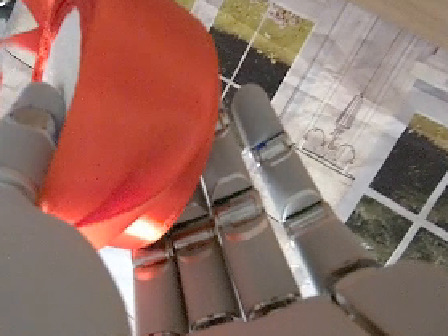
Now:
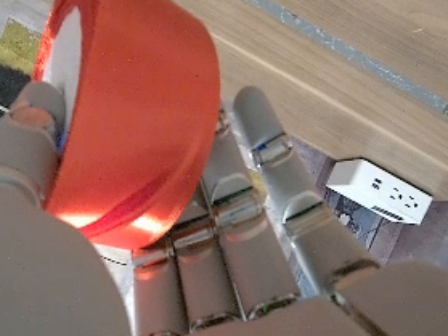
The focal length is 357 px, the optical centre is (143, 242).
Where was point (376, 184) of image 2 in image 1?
out of view
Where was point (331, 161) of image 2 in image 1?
out of view
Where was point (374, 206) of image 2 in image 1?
out of view
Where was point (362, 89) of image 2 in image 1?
out of view
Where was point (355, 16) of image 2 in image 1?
out of view
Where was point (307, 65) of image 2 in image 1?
out of view
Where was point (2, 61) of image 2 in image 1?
[219, 26]
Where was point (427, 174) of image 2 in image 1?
out of view
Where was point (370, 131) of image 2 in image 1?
out of view
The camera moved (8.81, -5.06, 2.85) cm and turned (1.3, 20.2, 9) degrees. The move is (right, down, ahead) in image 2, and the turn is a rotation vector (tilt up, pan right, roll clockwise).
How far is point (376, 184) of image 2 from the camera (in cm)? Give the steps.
Same point in image 1: out of view, so can't triangulate
Depth by eye ~ 57.1 cm
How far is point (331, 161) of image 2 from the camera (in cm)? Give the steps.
Same point in image 1: out of view, so can't triangulate
Depth by eye ~ 64.0 cm
